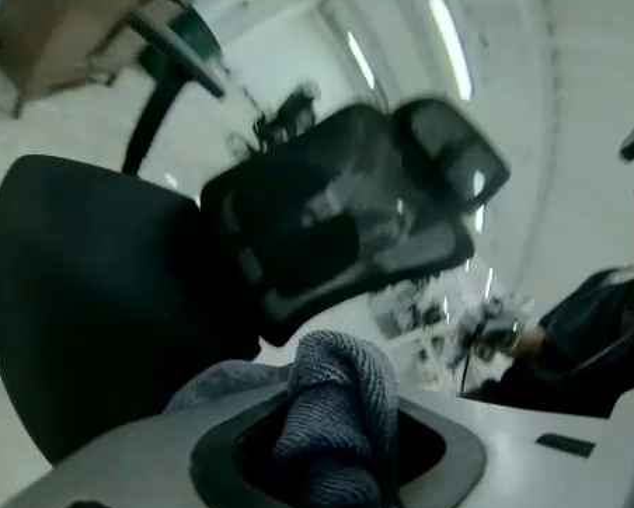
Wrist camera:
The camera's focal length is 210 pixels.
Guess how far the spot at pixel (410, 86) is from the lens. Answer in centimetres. About 310.9 cm.
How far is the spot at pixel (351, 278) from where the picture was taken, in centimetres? It's roughly 47.6 cm from the lens.
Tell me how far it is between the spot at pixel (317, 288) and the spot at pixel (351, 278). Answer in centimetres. 8.1 cm
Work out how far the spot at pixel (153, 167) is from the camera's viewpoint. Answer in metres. The depth is 1.091 m.
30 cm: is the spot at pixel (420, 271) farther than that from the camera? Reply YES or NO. YES.
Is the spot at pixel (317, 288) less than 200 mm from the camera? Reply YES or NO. NO.
